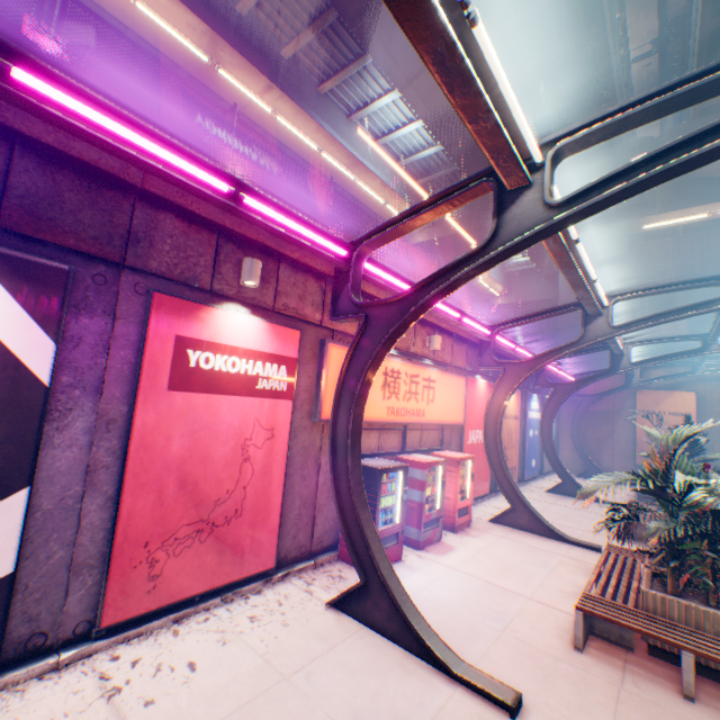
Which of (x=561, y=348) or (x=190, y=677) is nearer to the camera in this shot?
(x=190, y=677)

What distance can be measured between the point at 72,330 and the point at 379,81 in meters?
14.5

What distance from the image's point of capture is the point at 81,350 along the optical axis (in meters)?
4.41

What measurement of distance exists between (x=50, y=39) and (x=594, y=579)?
11919 millimetres

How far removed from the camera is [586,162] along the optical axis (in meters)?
16.2

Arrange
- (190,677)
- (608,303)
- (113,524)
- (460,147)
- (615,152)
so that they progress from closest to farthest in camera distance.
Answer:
(190,677)
(113,524)
(608,303)
(460,147)
(615,152)

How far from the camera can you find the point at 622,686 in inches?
182

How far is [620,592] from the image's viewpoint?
5883mm

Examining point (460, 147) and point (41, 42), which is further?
point (460, 147)

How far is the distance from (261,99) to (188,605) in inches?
599

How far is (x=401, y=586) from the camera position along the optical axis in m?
5.31

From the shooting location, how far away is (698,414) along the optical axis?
20125mm

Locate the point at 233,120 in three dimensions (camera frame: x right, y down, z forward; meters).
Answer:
(-2.27, -4.29, 6.46)

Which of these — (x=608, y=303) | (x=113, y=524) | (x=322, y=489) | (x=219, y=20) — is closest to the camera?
(x=113, y=524)

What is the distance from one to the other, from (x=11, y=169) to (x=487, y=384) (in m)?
13.9

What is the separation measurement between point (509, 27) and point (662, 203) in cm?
1000

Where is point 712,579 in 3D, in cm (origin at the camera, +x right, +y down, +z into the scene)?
(540, 336, 551)

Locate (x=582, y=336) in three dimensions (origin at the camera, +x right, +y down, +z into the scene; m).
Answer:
(6.41, -0.67, 10.38)

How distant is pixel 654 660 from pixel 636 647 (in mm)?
286

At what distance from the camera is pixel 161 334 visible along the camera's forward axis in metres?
4.99

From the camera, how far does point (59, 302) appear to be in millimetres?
4145

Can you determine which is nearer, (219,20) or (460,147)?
(219,20)

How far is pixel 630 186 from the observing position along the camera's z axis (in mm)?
4012
